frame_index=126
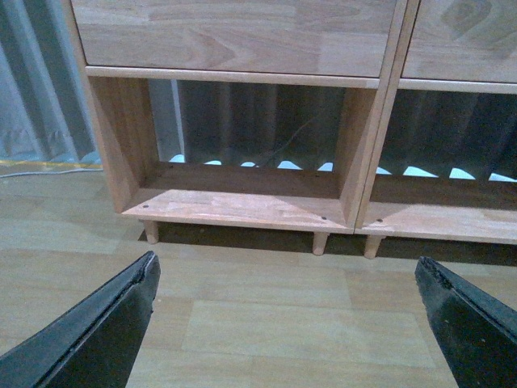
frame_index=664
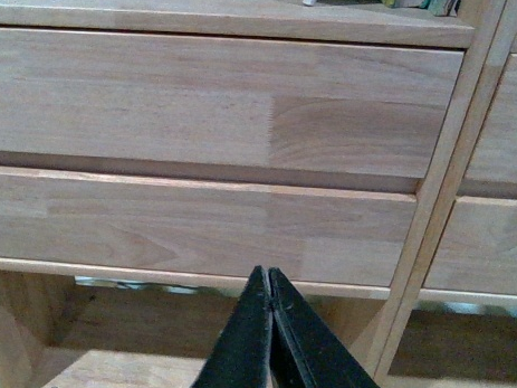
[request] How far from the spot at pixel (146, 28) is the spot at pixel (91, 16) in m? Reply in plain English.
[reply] Close to 0.050 meters.
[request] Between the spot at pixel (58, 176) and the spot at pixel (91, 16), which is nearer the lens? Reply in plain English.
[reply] The spot at pixel (91, 16) is nearer.
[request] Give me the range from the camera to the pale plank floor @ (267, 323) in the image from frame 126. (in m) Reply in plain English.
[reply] Roughly 0.685 meters.
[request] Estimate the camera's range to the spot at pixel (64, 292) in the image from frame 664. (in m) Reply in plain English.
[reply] The spot at pixel (64, 292) in the image from frame 664 sits about 0.891 meters away.
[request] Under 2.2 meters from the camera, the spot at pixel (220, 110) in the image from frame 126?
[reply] yes
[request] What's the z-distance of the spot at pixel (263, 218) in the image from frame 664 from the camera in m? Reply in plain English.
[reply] Somewhere near 0.497 meters.
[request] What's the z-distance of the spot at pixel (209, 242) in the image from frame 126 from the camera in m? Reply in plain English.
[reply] Its depth is about 0.879 meters.
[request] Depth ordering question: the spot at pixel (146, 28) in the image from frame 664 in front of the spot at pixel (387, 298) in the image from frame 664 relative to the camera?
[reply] yes
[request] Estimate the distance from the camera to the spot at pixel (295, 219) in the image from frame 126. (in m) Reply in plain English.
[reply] Around 0.813 meters.
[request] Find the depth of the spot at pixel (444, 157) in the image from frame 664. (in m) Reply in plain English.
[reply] I'd say 0.452 meters.
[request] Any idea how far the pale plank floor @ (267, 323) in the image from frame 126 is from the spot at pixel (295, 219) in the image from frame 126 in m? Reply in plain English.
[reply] approx 0.260 meters
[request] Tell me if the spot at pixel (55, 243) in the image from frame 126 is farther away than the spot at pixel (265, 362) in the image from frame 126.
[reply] yes
